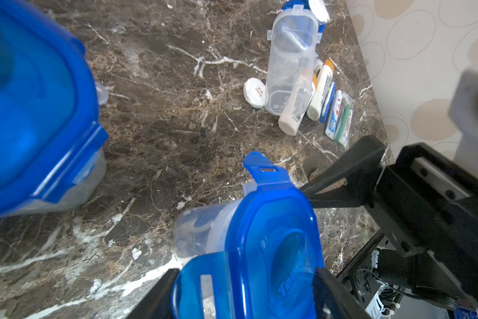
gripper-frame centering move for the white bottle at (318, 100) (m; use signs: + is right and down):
[0.136, -0.036]
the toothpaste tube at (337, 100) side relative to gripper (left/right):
right
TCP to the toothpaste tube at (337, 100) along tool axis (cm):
37.3
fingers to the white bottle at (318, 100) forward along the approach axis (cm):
31.6
